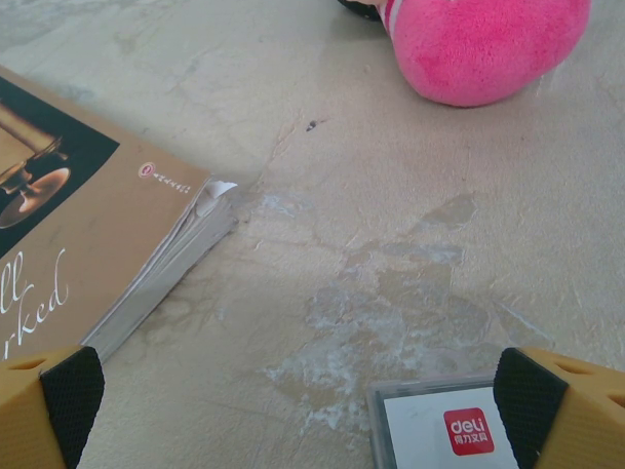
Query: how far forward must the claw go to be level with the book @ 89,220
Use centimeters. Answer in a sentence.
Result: In the pointing direction, the distance still to close between the jaws and the book @ 89,220 is 8.7 centimeters.
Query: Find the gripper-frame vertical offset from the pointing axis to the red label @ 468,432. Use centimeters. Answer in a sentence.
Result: In the end effector's frame, the vertical correction needed to align with the red label @ 468,432 is 4.1 centimeters down.
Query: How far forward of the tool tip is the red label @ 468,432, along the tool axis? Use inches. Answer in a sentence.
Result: In the pointing direction, the distance still to close between the jaws and the red label @ 468,432 is 0.6 inches.
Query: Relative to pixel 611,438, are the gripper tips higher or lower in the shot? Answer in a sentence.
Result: The gripper tips are higher in the shot.
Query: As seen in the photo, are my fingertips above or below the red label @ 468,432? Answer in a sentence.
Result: In the photo, the fingertips are above the red label @ 468,432.
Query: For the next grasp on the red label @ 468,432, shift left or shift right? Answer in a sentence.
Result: With the gripper as reference, the red label @ 468,432 sits to the right.
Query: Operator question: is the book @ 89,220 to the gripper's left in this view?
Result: Yes.
